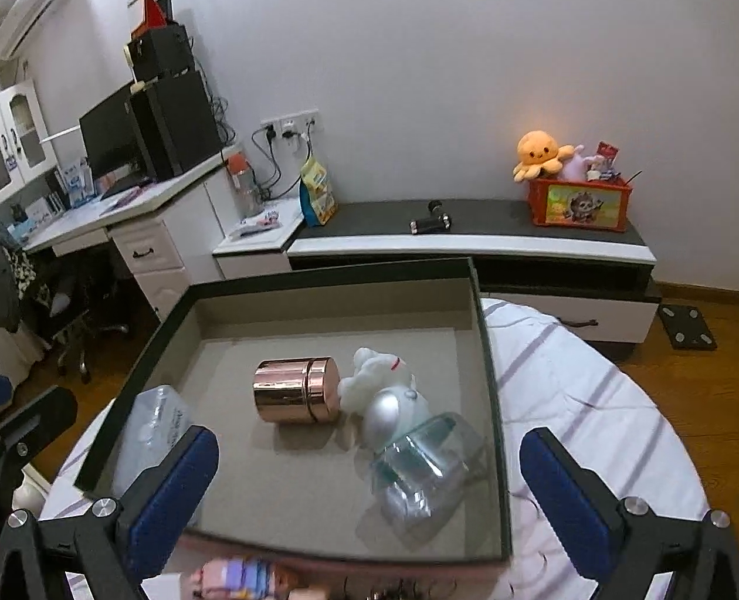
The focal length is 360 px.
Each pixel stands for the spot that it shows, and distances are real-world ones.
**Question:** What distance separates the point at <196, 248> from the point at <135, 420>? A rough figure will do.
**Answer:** 106 cm.

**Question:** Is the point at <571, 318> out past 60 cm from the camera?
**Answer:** Yes.

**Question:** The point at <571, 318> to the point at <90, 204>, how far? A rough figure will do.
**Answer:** 216 cm.

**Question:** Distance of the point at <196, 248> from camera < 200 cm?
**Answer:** Yes.

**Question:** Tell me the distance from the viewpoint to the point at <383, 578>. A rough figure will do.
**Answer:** 15 cm.

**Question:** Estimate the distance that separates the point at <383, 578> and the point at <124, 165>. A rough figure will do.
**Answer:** 179 cm.

